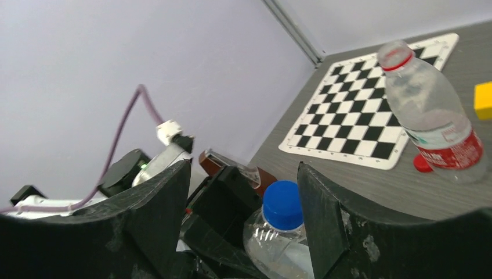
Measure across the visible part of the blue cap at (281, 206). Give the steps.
Actual size ≈ 3.3 cm
Edges: (277, 181), (285, 230)
Size in the image = √((285 - 277)² + (230 - 181)²) = 50 px
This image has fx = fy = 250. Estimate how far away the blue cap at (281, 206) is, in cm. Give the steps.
Depth = focal length × actual size / size in the image = 250 × 3.3 / 50 = 16.5 cm
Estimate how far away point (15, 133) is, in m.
0.608
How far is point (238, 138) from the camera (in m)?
0.849
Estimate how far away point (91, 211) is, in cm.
7.7
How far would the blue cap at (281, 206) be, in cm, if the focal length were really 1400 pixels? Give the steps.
Depth = focal length × actual size / size in the image = 1400 × 3.3 / 50 = 92.4 cm
